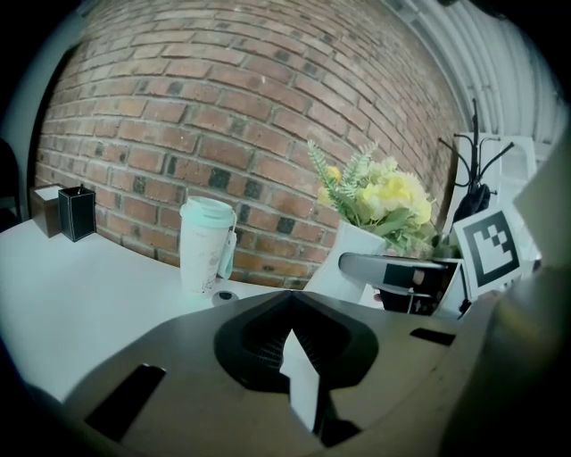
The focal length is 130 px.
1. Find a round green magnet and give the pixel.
I can't tell, because I don't see any round green magnet.
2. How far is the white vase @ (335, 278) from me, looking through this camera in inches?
roughly 6.0 inches
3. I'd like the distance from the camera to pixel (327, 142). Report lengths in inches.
roughly 11.4 inches
